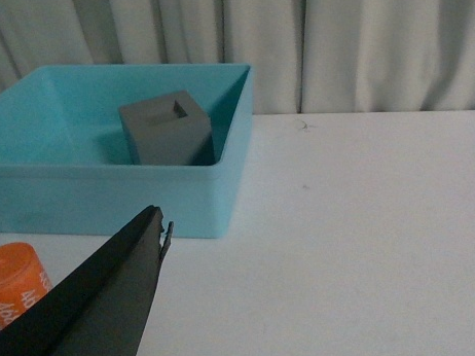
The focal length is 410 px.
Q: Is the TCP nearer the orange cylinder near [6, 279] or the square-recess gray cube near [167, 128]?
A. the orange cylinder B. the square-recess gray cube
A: A. the orange cylinder
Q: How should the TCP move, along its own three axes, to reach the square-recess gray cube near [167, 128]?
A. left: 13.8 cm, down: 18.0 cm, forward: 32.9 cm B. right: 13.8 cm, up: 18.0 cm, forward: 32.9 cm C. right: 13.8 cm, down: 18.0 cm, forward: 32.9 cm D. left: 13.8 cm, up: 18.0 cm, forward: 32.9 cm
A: A. left: 13.8 cm, down: 18.0 cm, forward: 32.9 cm
